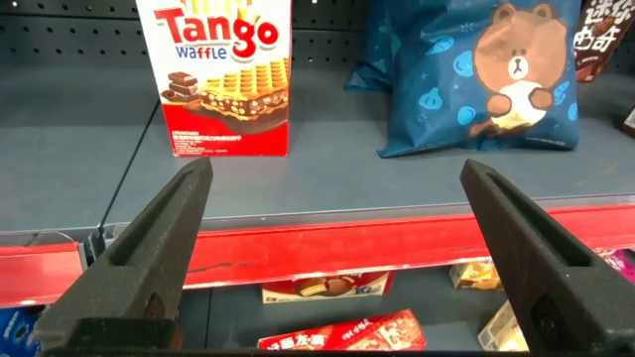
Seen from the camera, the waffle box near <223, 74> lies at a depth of 23 centimetres.
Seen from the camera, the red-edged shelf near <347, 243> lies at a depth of 23 centimetres.
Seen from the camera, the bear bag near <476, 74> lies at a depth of 26 centimetres.
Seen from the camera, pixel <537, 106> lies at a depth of 27 centimetres.
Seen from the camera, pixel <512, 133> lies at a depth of 28 centimetres.
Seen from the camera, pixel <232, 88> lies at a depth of 24 centimetres.
